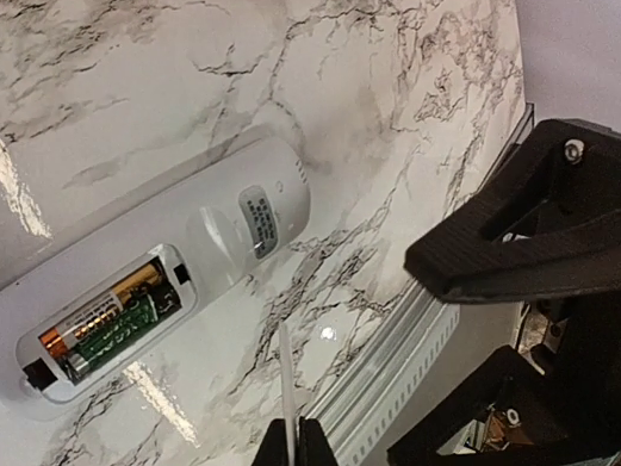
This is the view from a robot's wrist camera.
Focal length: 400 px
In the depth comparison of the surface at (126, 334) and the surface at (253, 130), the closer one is the surface at (126, 334).
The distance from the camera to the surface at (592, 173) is 3.6 inches.
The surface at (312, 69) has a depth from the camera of 7.1 inches.
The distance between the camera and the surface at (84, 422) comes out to 4.9 inches.
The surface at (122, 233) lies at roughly 4.6 inches from the camera.
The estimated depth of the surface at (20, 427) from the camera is 4.2 inches.
